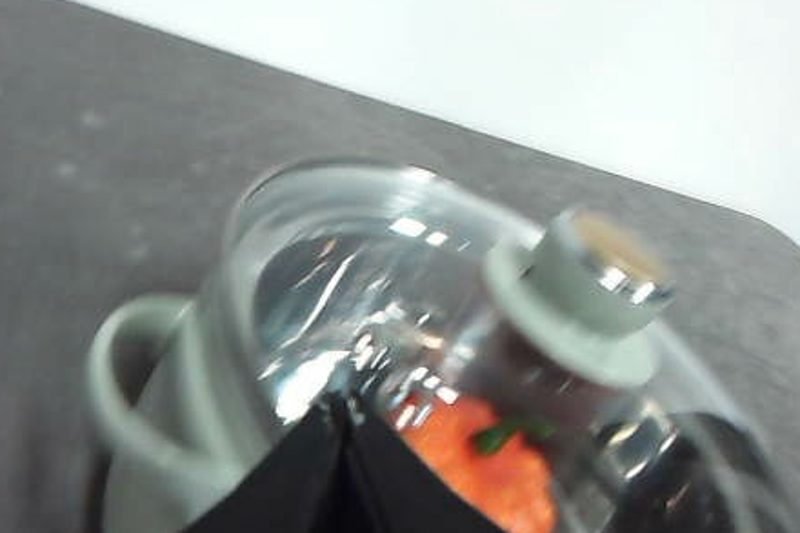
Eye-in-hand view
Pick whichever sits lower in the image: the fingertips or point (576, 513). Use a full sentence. Point (576, 513) is lower in the image.
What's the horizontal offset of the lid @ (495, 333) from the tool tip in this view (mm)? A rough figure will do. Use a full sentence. To be in line with the lid @ (495, 333), the fingertips should slide 57 mm to the right.
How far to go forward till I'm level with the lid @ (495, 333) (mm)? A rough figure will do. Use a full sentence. Looking down the gripper's axis, the fingertips are behind the lid @ (495, 333) by 160 mm.
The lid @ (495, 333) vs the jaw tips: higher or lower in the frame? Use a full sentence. The lid @ (495, 333) is higher in the frame.
